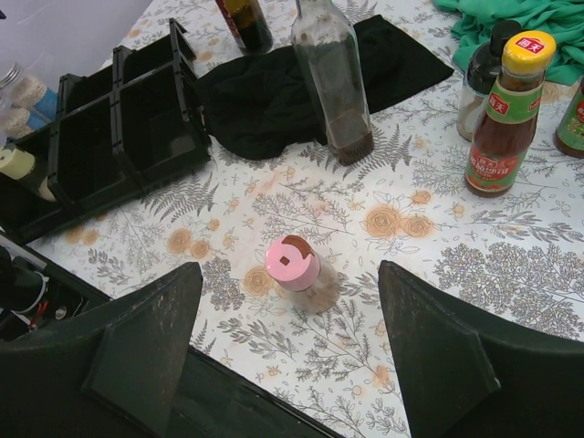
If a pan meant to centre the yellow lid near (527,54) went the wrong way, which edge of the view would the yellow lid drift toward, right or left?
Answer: right
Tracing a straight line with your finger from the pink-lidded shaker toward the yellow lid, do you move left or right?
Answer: right
